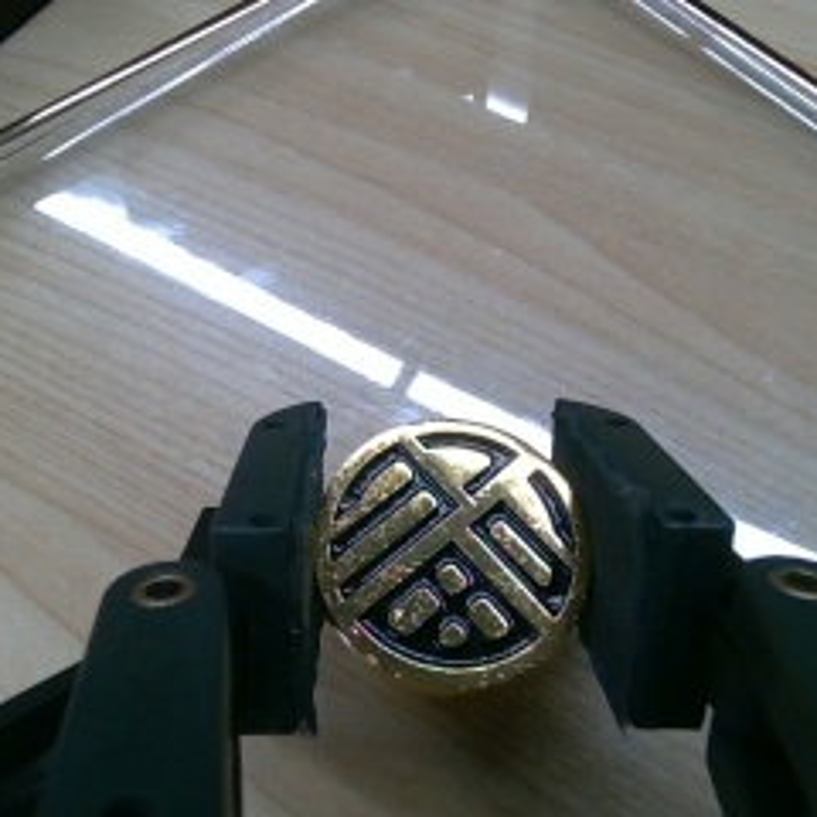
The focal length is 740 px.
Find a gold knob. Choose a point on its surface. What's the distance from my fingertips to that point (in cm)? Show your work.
Where the fingertips would meet: pixel (435, 451), depth ≈ 11.2 cm
Gold knob: pixel (451, 536), depth ≈ 7.9 cm
Ahead = object depth - fingertip depth = 7.9 - 11.2 = -3.3 cm
Right of the fingertips ≈ -0.1 cm
Down from the fingertips ≈ 0.7 cm
Distance = √(ahead² + right² + down²) = √((-3.3)² + (-0.1)² + 0.7²) = 3.4 cm
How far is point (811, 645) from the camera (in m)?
0.058
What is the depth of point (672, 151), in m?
0.153
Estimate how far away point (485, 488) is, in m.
0.080
